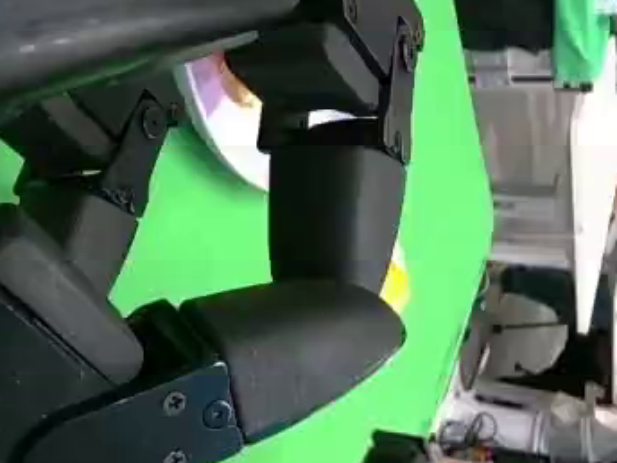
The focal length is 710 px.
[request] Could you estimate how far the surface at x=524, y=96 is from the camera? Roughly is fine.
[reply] 122 cm.
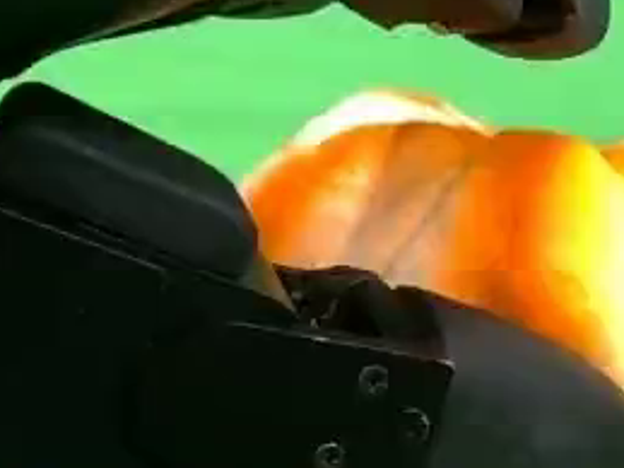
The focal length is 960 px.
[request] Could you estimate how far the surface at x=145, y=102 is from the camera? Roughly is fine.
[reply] 31 cm.
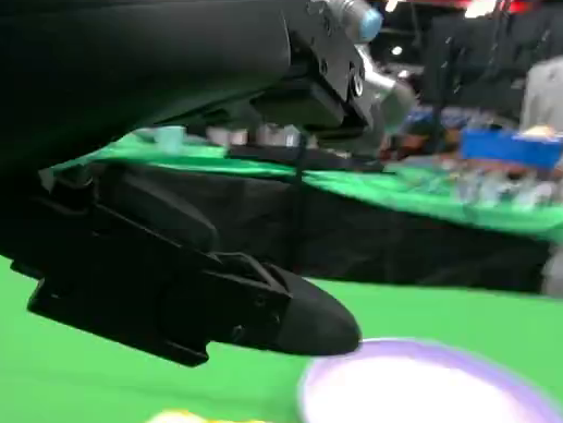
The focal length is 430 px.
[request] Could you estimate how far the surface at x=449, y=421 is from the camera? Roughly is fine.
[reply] 33 cm.
